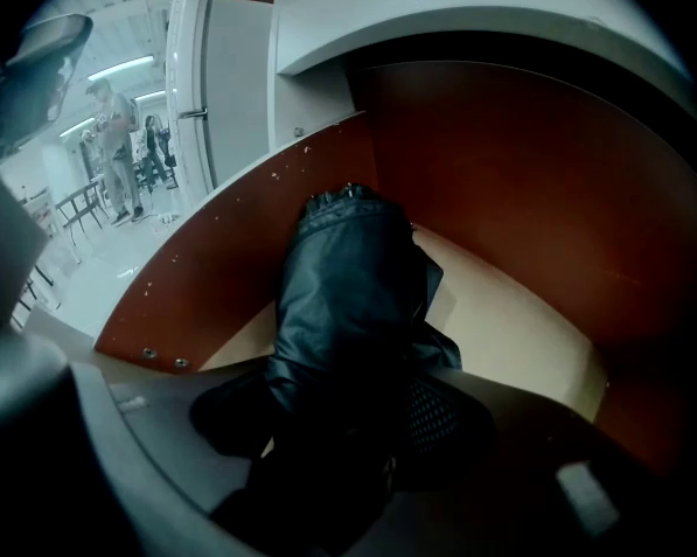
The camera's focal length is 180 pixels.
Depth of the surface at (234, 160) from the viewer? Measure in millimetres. 325
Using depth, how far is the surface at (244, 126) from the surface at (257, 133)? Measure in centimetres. 3.7
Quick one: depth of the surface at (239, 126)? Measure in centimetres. 28.4
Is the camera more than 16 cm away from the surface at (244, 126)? yes
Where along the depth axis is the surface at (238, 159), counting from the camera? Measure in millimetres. 331
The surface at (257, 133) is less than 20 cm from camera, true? no
